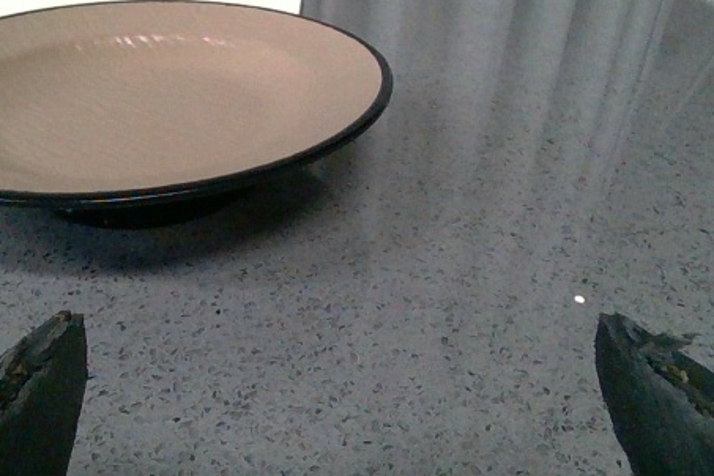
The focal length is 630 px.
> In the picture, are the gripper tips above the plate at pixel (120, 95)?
no
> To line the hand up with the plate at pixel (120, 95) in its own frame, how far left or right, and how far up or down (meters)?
0.089 m left; 0.050 m down
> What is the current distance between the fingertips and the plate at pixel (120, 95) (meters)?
about 0.251 m
